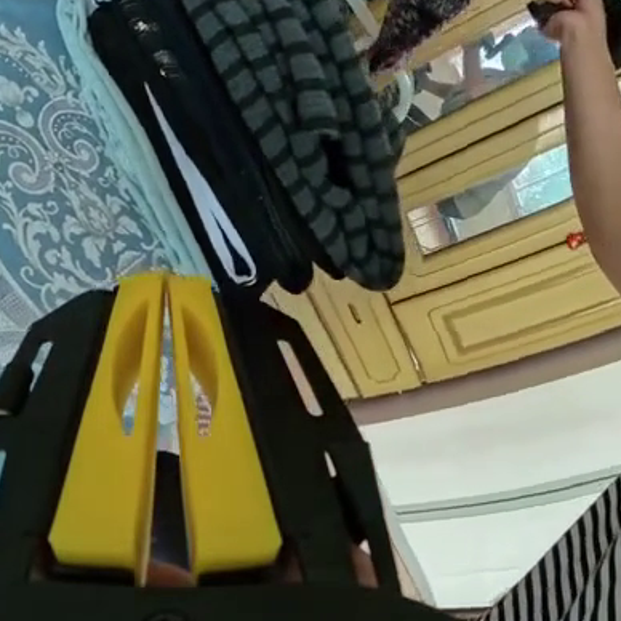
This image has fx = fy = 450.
What's the z-distance of the spot at pixel (434, 522) from the camera?
Looks like 9.0 feet.
What's the z-distance of the spot at pixel (71, 277) from the camera?
Looks like 1.4 feet.
What's the z-distance of the spot at pixel (200, 90) from the camera?
Looks like 1.5 feet.
What's the z-distance of the spot at pixel (448, 368) from the camera?
Looks like 7.3 feet.
What's the z-distance of the spot at pixel (520, 389) from the camera?
Looks like 6.4 feet.
